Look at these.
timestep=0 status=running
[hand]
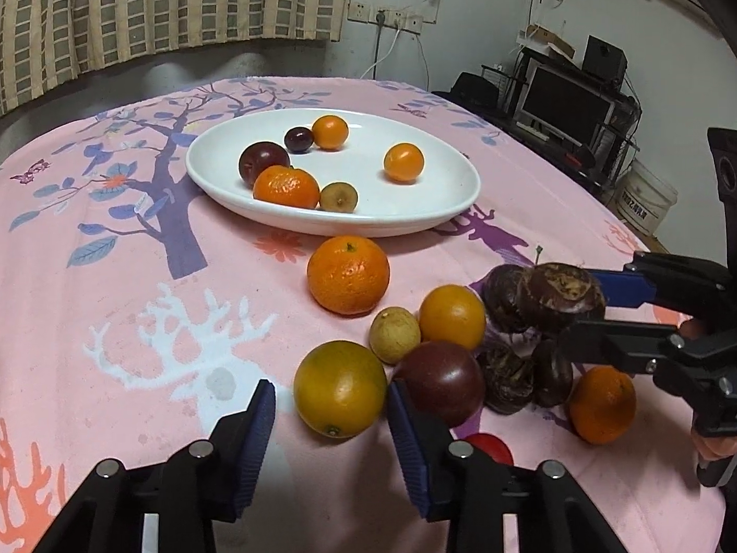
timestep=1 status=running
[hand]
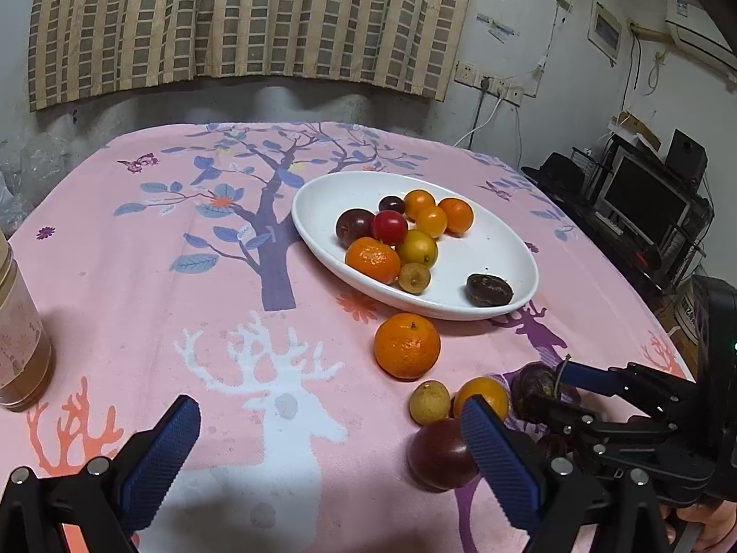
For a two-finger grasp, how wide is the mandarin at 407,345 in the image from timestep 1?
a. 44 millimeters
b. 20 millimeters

a

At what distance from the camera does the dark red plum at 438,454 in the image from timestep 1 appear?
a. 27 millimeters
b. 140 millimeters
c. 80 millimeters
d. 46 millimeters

b

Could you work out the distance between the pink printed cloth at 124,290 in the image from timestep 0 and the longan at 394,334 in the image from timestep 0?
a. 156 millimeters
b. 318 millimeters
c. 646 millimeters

a

